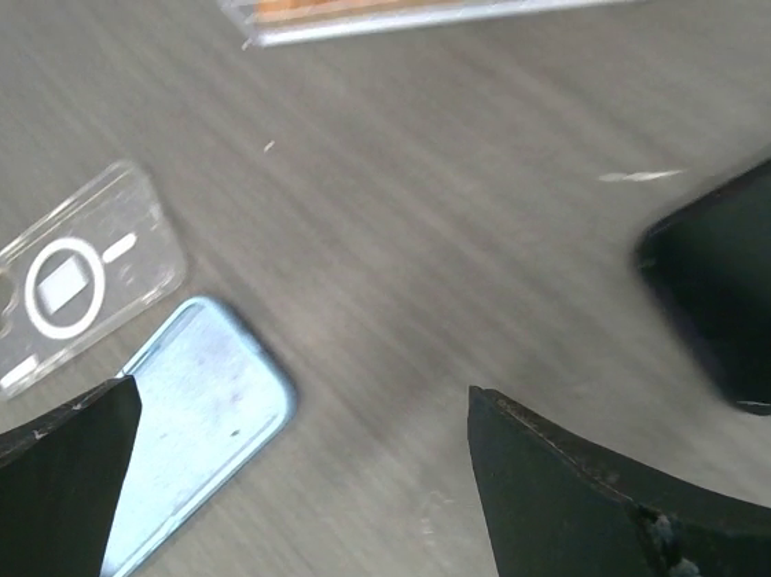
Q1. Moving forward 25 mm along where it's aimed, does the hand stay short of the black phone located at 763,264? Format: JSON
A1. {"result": true}

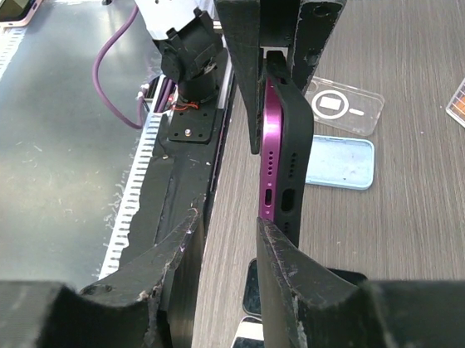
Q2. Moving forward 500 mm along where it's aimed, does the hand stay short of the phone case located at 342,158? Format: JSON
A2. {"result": false}

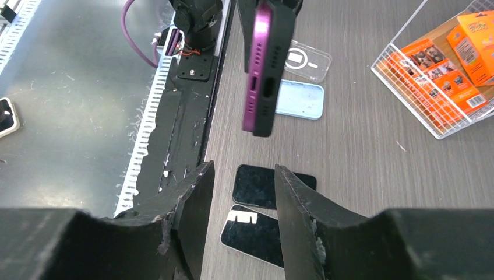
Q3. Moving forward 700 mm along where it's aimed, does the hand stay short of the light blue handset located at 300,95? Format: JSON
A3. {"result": false}

